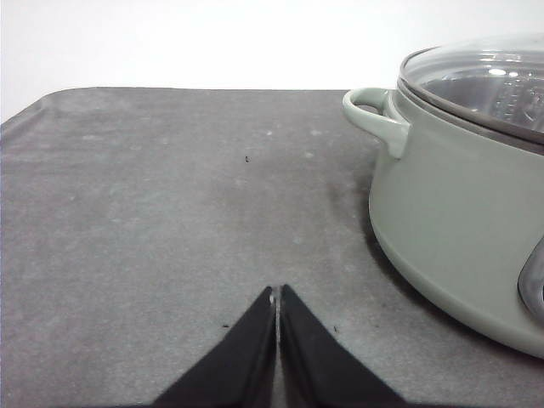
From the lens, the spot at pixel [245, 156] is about 0.482 metres away.
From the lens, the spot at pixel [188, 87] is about 0.716 metres away.
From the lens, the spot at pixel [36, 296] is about 0.281 metres away.
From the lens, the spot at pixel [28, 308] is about 0.272 metres away.
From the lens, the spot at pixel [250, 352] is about 0.086 metres away.
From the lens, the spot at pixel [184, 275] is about 0.301 metres away.
